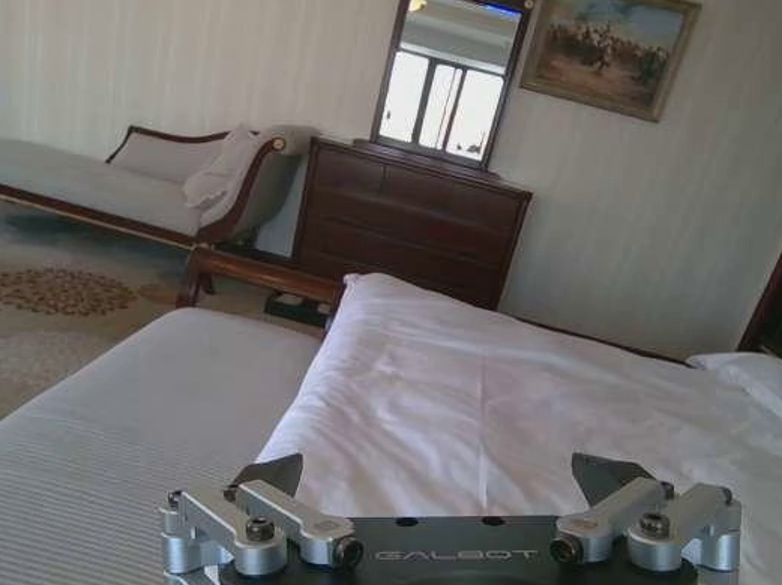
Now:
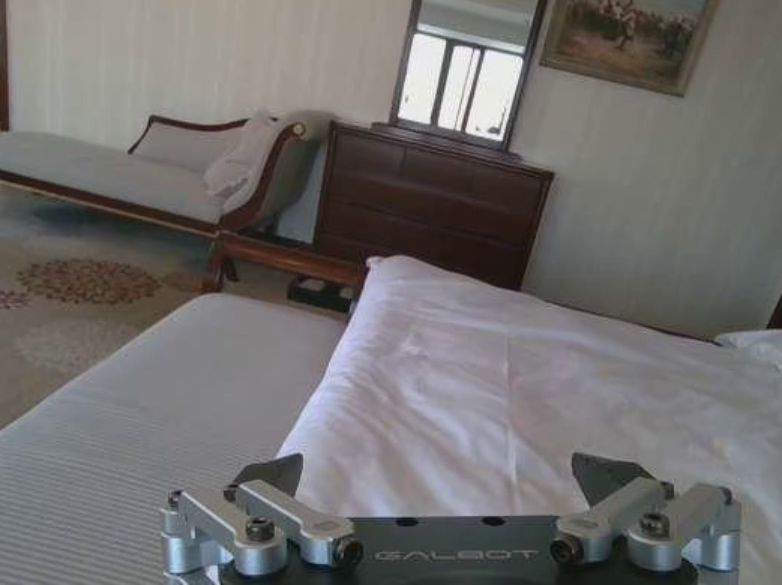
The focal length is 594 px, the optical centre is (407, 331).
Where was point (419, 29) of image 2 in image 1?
[402, 47]
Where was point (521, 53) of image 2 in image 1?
[502, 74]
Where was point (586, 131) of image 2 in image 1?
[563, 153]
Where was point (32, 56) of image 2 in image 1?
[9, 62]
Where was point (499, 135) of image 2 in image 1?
[478, 155]
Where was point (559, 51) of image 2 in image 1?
[538, 75]
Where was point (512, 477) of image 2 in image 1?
[483, 501]
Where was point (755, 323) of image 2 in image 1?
[725, 345]
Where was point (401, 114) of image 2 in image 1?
[382, 132]
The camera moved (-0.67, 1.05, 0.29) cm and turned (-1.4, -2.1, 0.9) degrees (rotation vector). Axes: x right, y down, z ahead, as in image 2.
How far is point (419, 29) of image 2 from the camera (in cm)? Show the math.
Match in image 1: (402, 47)
Lens distortion: small
Corrected for the turn = (402, 47) rotated by (1.4, 2.1, -0.9) degrees = (419, 29)
Shift in x = 419 - 419 = 0 px, too small to triangulate
Depth ≈ 319.9 cm
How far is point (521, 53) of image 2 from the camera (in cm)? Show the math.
Match in image 1: (502, 74)
Lens distortion: small
Corrected for the turn = (502, 74) rotated by (1.4, 2.1, -0.9) degrees = (521, 53)
Shift in x = 521 - 521 = 0 px, too small to triangulate
Depth ≈ 319.3 cm
